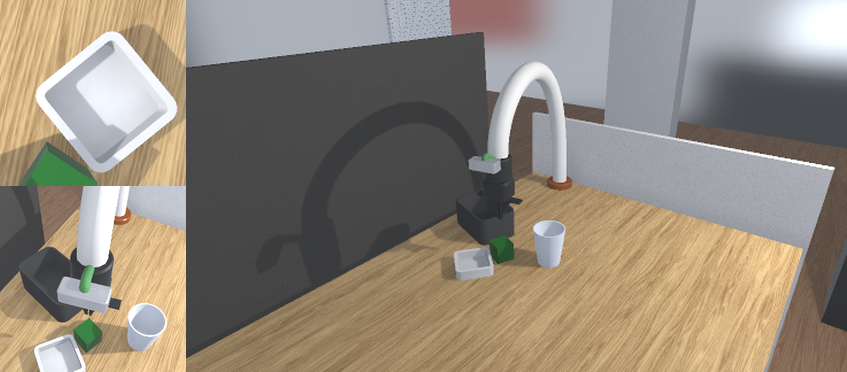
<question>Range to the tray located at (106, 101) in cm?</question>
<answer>28.0</answer>
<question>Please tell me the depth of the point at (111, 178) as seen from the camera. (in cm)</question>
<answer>28.4</answer>
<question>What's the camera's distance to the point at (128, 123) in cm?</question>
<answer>28.4</answer>
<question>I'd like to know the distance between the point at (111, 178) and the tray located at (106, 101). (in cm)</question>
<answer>7.2</answer>
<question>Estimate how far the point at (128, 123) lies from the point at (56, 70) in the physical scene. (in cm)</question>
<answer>8.3</answer>
